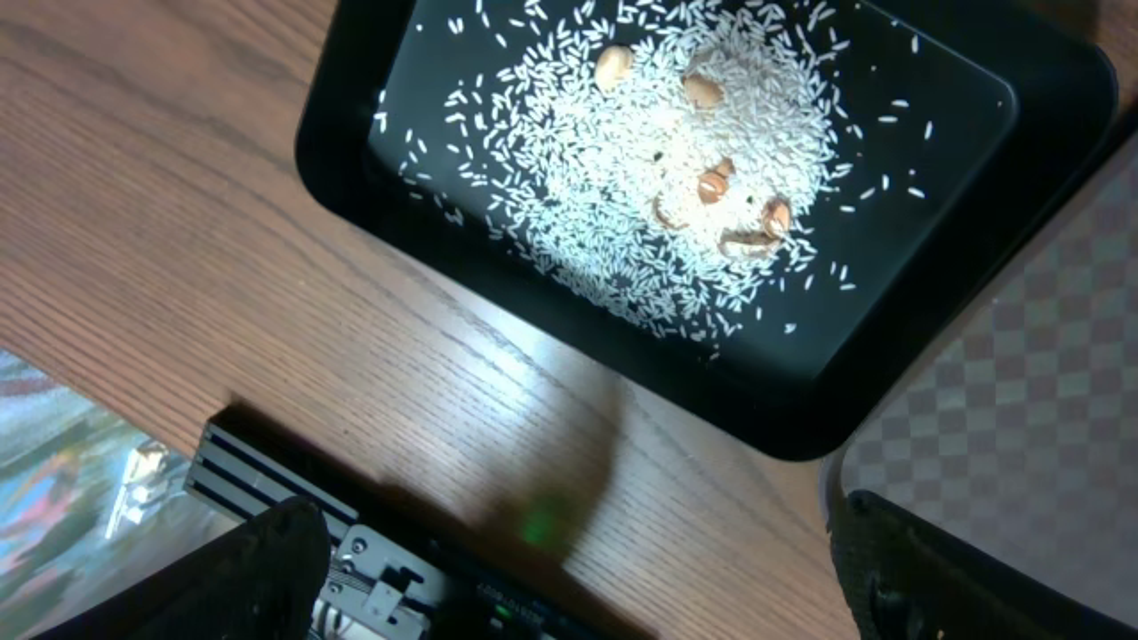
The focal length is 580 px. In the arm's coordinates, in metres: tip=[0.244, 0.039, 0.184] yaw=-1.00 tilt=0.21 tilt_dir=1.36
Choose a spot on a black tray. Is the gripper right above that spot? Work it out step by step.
Black tray: at (1014, 89)
Where the gripper would land: (632, 271)
Error right in the image ≈ 0.148 m
Error up in the image ≈ 0.081 m
Image right, in the arm's axes = (cos(yaw), sin(yaw)) = (cos(-1.00), sin(-1.00)) = (0.540, -0.841)
Image up, in the arm's axes = (-sin(yaw), cos(yaw)) = (0.841, 0.540)
Move = error right × image right + error up × image up = 0.148 × (0.540, -0.841) + 0.081 × (0.841, 0.540) = (0.148, -0.081) m
New position = tip + move = (0.244, 0.039) + (0.148, -0.081) = (0.392, -0.042) m
Length of the move = √(0.148² + (-0.081)²) = 0.169 m
Lined up (within 0.02 m)? 0.169 ≥ 0.02, so no
